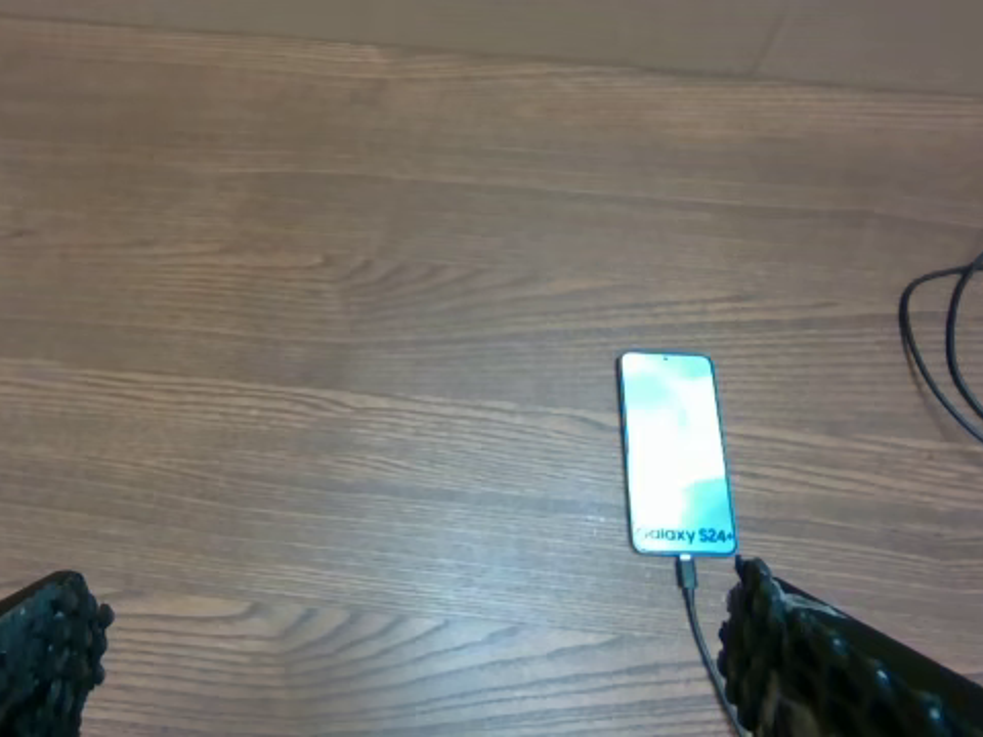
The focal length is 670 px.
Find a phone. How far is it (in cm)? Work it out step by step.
Pixel: (676, 471)
Opposite edges: (665, 353), (685, 552)
Span in the image = √((685 - 665)² + (552 - 353)²) = 200 px
Physical span ≈ 15.5 cm
Distance from the camera = focal length · physical span / span in the image = 670 · 15.5 / 200 = 51.9 cm
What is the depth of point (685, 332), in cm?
55.1
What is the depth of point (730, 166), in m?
0.622
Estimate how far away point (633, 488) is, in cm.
49.4
